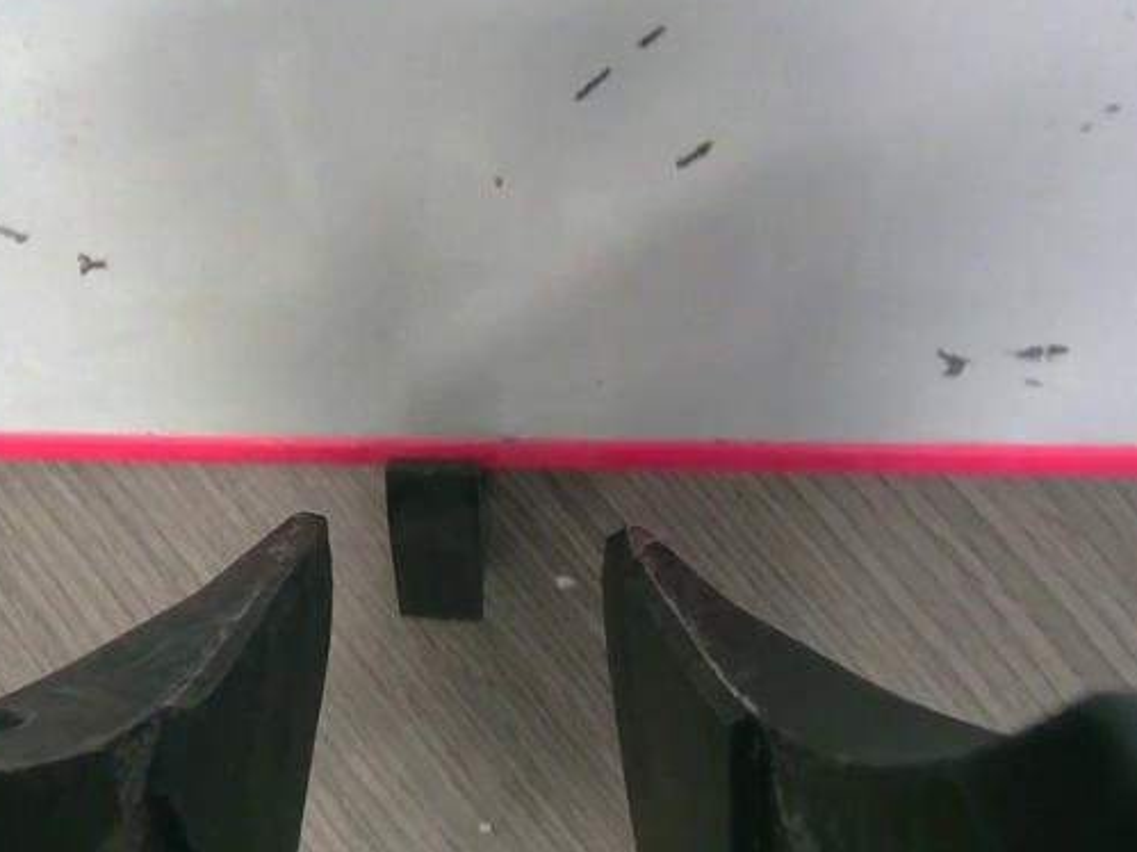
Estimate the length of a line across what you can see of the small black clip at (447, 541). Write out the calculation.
Real size ≈ 1.4 cm
Edge pixels: (390, 541), (484, 541)
Apparent size = 484 - 390 = 94 px
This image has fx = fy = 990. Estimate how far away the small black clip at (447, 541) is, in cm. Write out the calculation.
Distance = focal length · real size / apparent size = 990 · 1.4 / 94 = 14.7 cm
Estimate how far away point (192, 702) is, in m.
0.082
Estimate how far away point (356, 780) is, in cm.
17.5
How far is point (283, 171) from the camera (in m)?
0.108
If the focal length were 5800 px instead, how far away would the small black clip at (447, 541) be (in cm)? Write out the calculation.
Distance = focal length · real size / apparent size = 5800 · 1.4 / 94 = 86.4 cm
